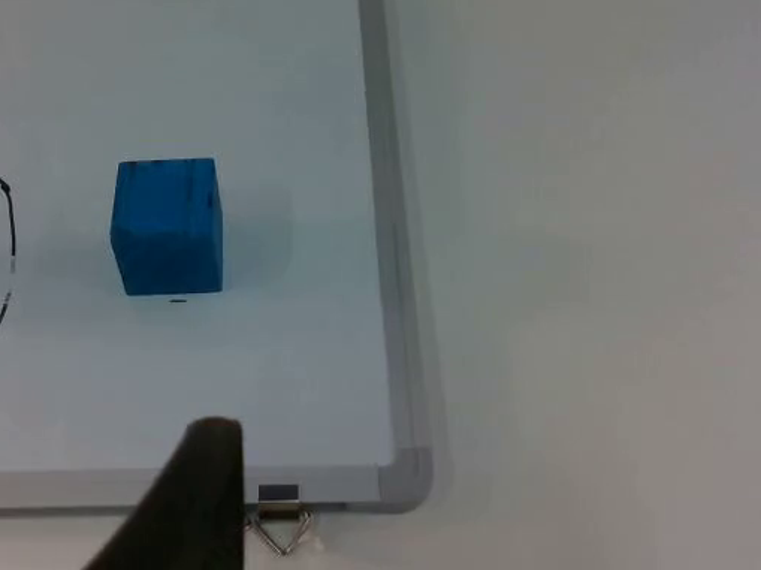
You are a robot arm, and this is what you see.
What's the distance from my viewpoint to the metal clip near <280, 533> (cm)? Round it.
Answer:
That's 39 centimetres.
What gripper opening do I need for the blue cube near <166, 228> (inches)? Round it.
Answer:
Around 2 inches across.
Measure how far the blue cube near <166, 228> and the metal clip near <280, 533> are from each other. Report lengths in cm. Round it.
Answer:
I get 14 centimetres.
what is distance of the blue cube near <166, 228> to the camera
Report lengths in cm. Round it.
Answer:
42 centimetres.
